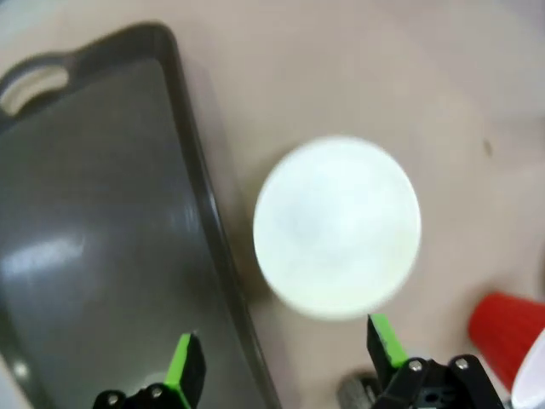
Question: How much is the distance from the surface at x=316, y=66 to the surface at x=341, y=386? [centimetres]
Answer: 29.7 centimetres

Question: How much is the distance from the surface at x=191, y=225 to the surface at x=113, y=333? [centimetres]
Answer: 11.6 centimetres

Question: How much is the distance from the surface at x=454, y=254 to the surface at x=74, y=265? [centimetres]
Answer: 34.9 centimetres

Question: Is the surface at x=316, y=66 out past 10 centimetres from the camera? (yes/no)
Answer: Yes

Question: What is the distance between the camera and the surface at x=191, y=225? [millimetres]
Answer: 224 millimetres

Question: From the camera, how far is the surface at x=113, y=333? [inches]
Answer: 8.8 inches

